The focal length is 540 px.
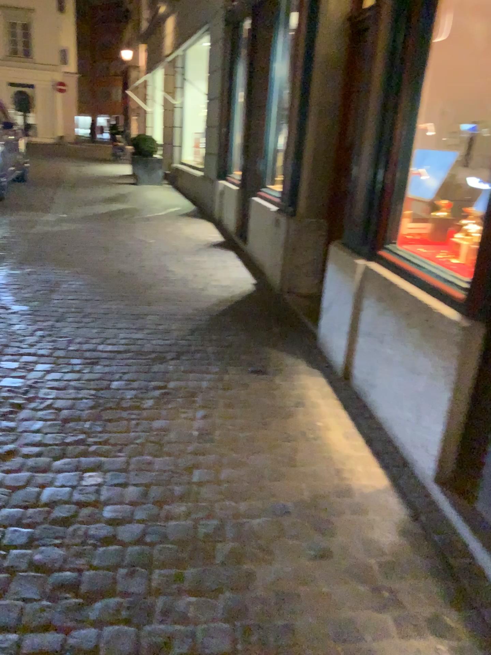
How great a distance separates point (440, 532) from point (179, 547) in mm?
954

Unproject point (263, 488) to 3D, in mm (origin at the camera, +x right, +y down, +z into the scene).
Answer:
(77, 683, 2199)

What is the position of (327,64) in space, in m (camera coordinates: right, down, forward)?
(0.64, -1.99, 4.20)

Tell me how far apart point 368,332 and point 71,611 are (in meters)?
2.02

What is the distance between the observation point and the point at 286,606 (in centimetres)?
166

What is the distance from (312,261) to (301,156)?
0.88 metres

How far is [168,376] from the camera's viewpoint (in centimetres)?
314

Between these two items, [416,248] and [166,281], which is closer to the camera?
[416,248]

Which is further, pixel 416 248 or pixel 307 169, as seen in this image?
pixel 307 169

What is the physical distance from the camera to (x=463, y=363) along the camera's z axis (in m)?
2.05

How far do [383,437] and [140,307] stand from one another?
2.28 m

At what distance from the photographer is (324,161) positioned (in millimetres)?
4445

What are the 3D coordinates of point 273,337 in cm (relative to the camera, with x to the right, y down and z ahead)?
(20, 12, 381)

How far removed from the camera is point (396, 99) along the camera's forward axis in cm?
279

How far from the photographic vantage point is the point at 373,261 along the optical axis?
3.01m

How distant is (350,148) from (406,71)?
1649mm

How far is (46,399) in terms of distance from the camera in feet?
9.16

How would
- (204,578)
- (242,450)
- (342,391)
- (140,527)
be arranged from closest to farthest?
(204,578)
(140,527)
(242,450)
(342,391)

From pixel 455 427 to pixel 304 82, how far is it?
3349mm

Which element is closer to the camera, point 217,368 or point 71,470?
point 71,470

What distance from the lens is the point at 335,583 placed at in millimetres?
1757

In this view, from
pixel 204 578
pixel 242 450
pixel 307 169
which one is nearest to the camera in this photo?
pixel 204 578

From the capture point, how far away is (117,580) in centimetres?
172
